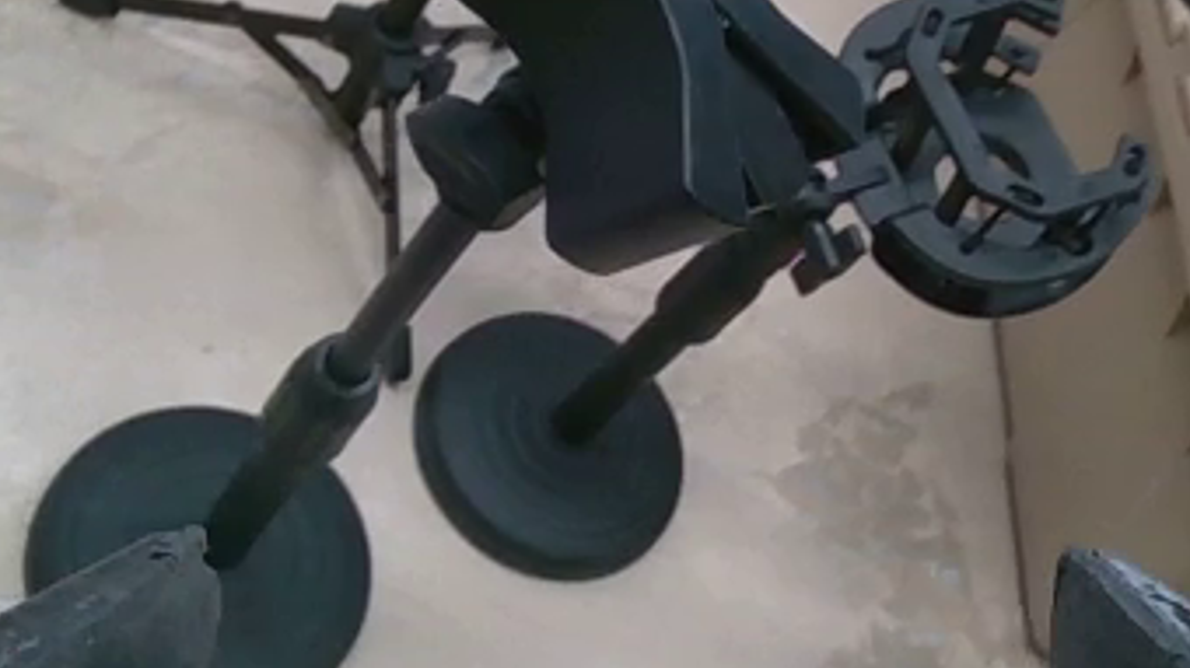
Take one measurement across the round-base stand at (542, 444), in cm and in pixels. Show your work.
Real size: about 10.9 cm
Edges: (448, 343), (643, 553)
Apparent size = sqrt((643 - 448)^2 + (553 - 343)^2) = 287 px
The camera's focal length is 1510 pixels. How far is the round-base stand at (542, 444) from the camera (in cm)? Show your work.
Distance = focal length * real size / apparent size = 1510 * 10.9 / 287 = 57.3 cm
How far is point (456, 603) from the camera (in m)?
0.536
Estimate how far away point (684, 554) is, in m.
0.596
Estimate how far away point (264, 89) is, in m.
0.601
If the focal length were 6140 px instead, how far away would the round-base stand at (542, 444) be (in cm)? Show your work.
Distance = focal length * real size / apparent size = 6140 * 10.9 / 287 = 233.2 cm
